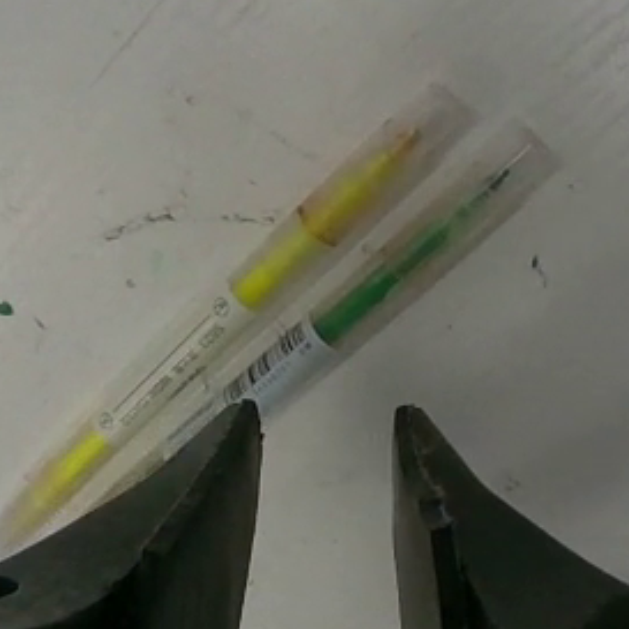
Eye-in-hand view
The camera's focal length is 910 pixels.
What's the depth of the yellow pen at pixel (399, 153) in this frame?
A) 16 centimeters
B) 53 centimeters
C) 9 centimeters
D) 29 centimeters
A
Tell me if the yellow pen at pixel (399, 153) would slide into a 2.7 centimeters opening without touching the sides.
A) Yes
B) No
A
